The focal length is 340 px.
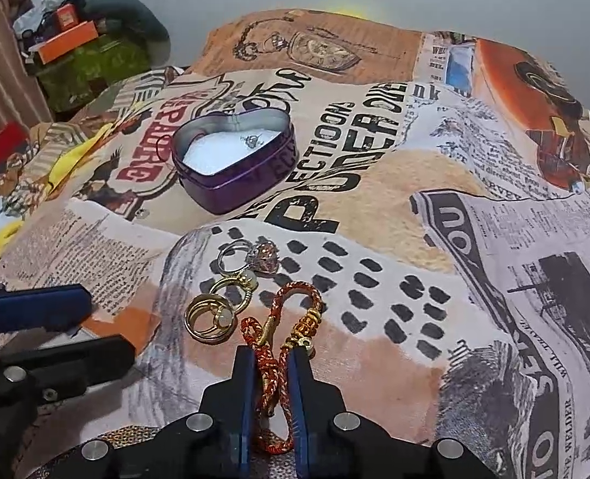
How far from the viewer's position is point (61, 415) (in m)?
0.091

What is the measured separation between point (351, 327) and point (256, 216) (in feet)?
0.286

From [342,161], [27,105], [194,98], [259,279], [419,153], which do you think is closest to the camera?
[259,279]

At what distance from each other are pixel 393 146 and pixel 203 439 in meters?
0.258

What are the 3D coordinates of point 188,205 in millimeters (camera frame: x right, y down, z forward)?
(-81, -28, 250)

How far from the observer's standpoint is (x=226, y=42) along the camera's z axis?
20.59 inches

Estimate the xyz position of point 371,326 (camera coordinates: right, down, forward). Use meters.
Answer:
(0.031, 0.034, 0.130)

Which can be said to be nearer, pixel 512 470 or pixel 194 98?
pixel 512 470

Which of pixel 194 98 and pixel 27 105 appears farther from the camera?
pixel 27 105

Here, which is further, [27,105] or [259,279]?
[27,105]

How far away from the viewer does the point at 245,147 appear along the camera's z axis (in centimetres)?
25.7

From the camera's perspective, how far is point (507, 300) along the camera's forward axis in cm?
15.6

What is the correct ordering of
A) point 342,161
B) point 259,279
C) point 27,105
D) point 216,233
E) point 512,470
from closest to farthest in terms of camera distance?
point 512,470 → point 259,279 → point 216,233 → point 342,161 → point 27,105

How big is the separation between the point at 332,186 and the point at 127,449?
0.171m

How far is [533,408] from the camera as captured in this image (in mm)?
98

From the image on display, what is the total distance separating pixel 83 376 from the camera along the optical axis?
8.6cm

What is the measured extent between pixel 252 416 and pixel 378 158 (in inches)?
7.92

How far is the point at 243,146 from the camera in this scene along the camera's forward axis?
259mm

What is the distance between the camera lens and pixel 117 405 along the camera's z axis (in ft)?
0.330

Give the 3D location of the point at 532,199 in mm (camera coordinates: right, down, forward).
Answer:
(196, -38, 224)

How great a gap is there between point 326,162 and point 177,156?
0.120 m

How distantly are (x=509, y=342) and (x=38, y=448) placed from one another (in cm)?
19.2

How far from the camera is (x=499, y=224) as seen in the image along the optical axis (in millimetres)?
199
